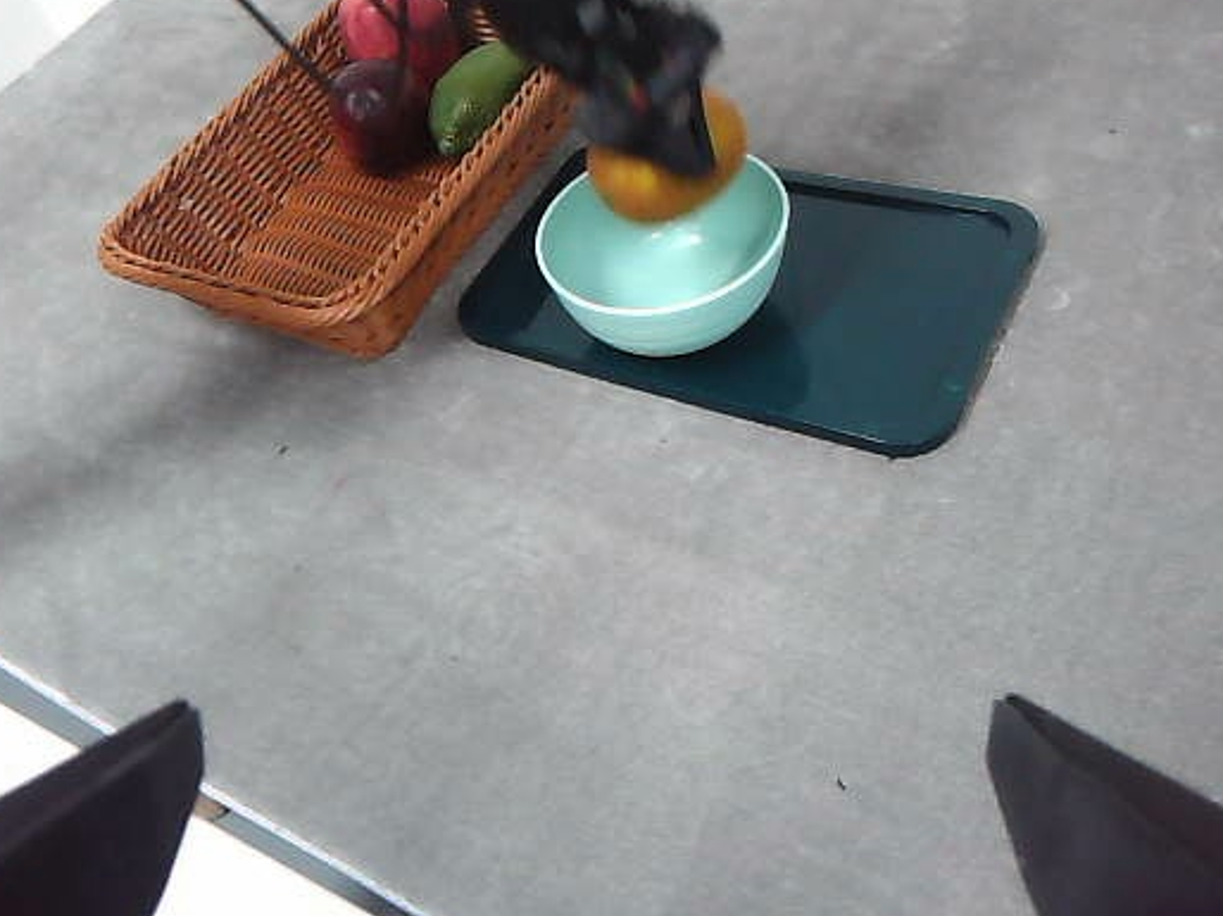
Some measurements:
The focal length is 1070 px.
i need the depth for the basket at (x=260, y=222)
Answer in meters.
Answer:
~0.654 meters.
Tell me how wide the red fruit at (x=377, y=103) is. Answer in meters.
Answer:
~0.052 meters.
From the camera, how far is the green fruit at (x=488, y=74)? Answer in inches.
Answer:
~24.0 inches.
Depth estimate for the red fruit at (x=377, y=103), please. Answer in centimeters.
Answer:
~61.5 centimeters.
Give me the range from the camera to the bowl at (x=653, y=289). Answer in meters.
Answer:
~0.544 meters.
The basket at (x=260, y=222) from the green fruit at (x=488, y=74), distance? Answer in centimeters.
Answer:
~16.7 centimeters.
